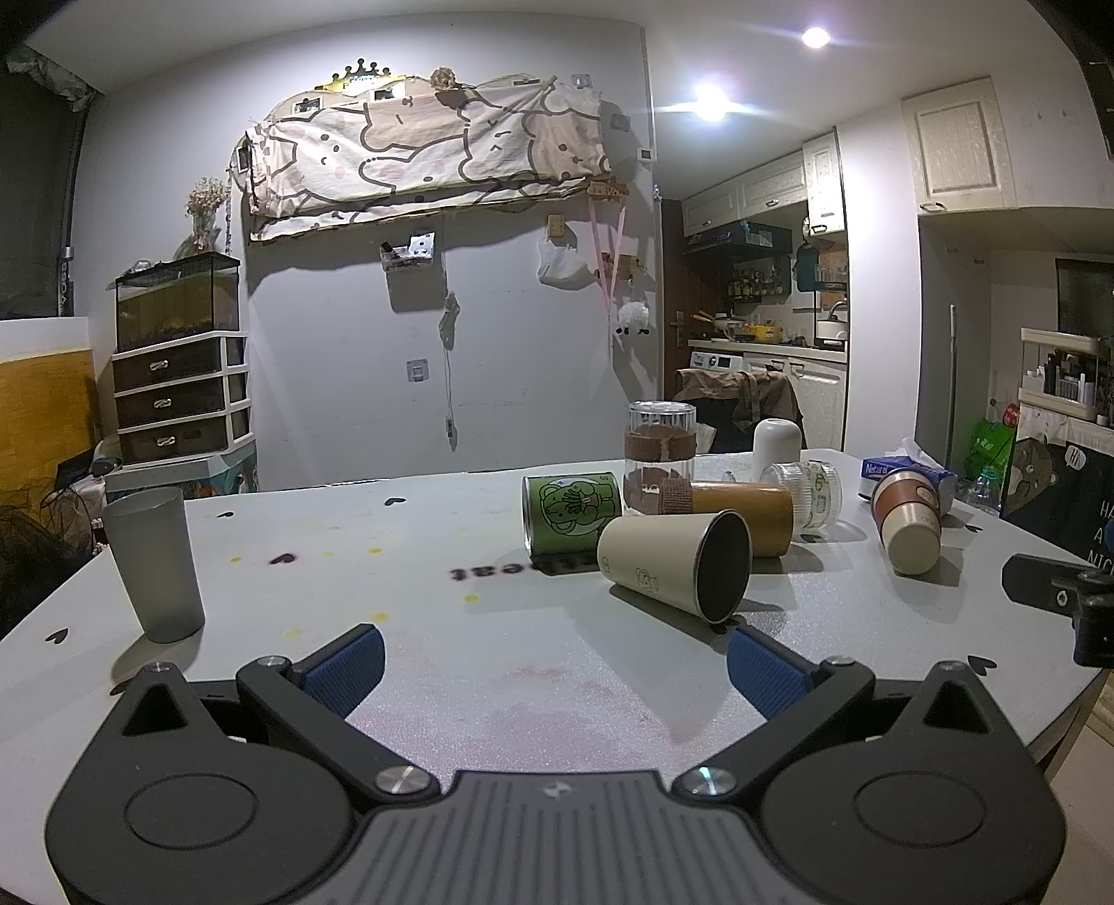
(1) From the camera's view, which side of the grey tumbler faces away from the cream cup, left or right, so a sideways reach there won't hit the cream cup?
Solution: Left.
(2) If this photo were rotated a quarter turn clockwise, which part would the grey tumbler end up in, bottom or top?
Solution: Top.
